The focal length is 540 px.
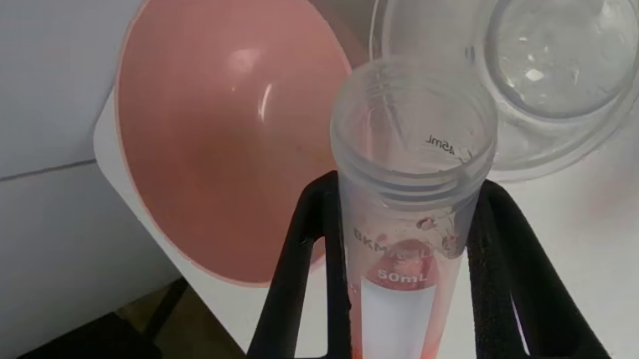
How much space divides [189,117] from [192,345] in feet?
4.513

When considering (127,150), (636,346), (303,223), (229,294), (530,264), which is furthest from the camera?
(229,294)

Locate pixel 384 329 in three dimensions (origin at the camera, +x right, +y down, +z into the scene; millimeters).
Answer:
(17, 39, 137)

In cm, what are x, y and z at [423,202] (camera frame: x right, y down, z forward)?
(2.0, 0.4, 10.3)

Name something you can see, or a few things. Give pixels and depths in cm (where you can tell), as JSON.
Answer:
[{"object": "tube", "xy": [407, 248], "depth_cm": 11.3}, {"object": "beaker", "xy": [558, 39]}]

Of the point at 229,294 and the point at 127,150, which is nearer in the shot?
the point at 127,150

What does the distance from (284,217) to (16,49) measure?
17.8cm

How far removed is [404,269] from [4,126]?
330 mm

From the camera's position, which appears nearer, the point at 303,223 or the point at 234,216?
the point at 303,223

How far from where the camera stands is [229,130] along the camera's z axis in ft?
1.059

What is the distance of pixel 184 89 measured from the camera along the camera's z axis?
304 mm

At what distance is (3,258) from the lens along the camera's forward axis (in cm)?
46.7

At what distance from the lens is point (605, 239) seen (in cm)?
24.4

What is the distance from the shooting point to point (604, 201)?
0.790 ft

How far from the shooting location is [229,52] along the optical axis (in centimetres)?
30.0

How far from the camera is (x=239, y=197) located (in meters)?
0.318

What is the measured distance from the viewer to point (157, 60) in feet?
0.946
